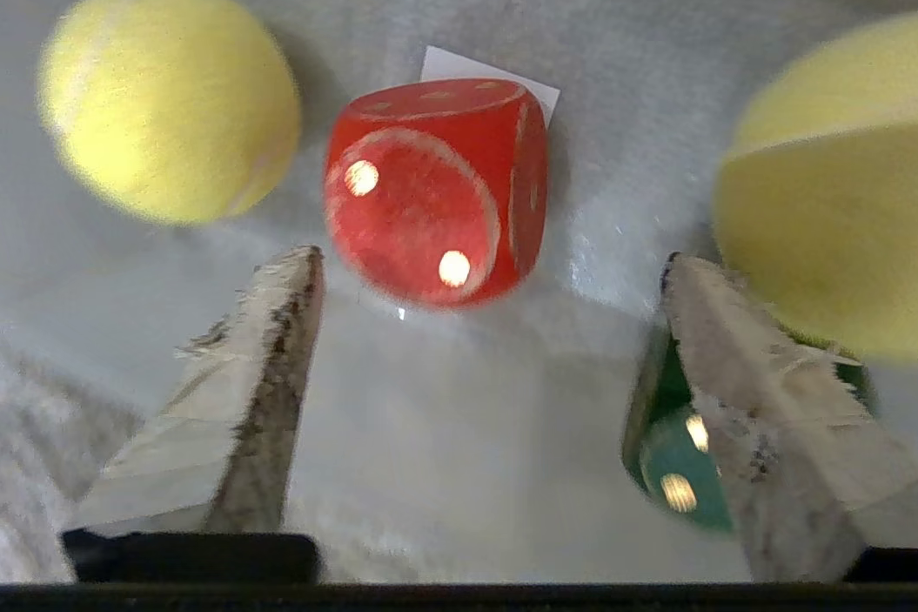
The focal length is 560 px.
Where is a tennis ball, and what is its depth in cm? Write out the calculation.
Pixel: (859, 182)
Endpoints: (857, 30), (857, 353)
Apparent size = 353 − 30 = 323 px
Actual size ≈ 6.3 cm
Depth = focal length × actual size / apparent size = 560 × 6.3 / 323 = 10.9 cm
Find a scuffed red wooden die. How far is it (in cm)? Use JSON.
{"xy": [438, 151], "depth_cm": 12.5}
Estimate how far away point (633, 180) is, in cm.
17.5
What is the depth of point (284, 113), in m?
0.16
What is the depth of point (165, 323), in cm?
29.5
